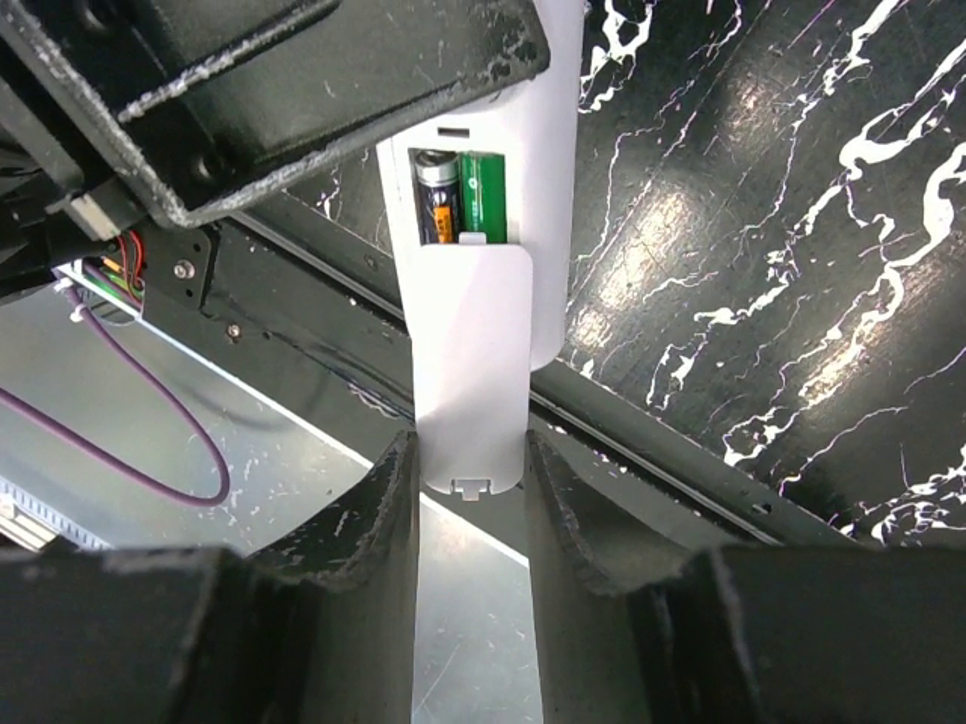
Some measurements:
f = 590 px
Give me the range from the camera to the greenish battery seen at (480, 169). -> Close to 123 millimetres.
